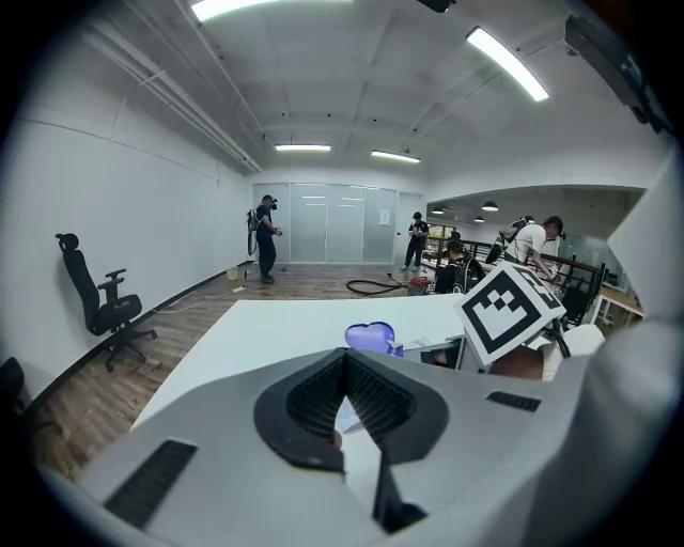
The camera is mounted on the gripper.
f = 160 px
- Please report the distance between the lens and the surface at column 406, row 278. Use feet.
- 11.2ft.
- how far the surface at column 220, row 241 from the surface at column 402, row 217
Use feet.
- 15.9ft.
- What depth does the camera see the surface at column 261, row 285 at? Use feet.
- 8.8ft.
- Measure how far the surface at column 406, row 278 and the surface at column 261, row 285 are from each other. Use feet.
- 9.7ft.
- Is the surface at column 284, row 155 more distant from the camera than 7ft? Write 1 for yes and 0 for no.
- 1
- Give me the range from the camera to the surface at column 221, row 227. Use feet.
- 9.7ft.
